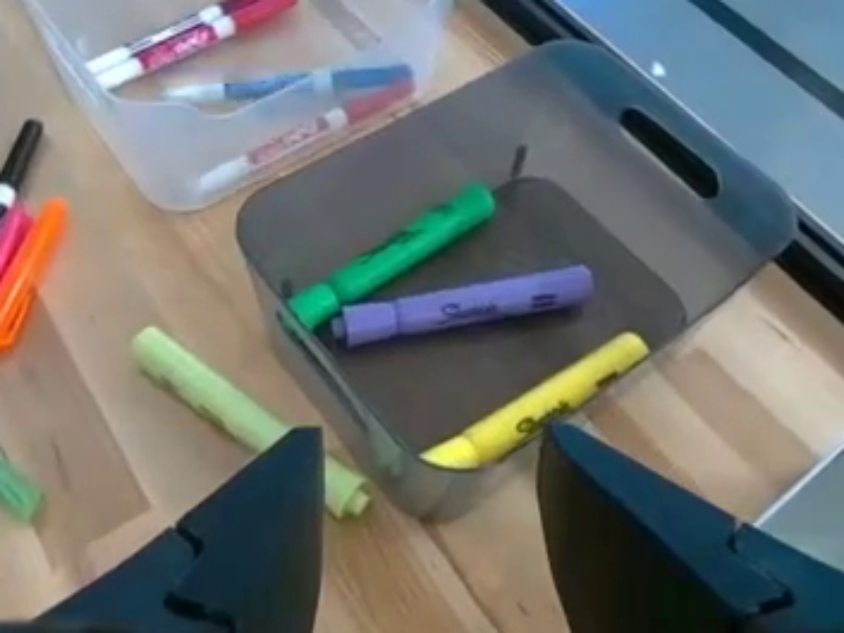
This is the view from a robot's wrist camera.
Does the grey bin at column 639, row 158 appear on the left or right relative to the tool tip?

Right, no doubt.

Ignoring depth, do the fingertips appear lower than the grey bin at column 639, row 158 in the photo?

Yes.

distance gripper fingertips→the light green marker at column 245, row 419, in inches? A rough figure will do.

Something like 9 in.

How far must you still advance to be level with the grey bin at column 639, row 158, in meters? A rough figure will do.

Close to 0.28 m.

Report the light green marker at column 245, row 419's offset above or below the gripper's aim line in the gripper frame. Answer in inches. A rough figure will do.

The gripper should go 4 in down.

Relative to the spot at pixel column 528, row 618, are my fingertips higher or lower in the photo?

The fingertips are higher in the photo.

